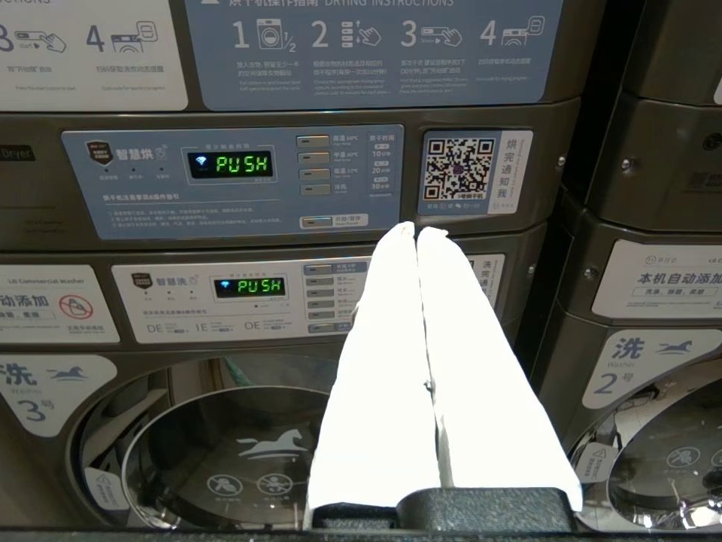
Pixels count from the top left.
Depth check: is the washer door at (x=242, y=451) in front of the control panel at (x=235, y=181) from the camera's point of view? no
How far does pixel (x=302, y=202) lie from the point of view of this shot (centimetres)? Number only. 45.4
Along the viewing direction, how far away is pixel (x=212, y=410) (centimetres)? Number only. 65.4
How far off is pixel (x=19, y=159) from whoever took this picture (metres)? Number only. 0.419
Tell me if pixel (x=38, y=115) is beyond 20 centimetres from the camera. yes
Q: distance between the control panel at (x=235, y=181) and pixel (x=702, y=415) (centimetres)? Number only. 74.6
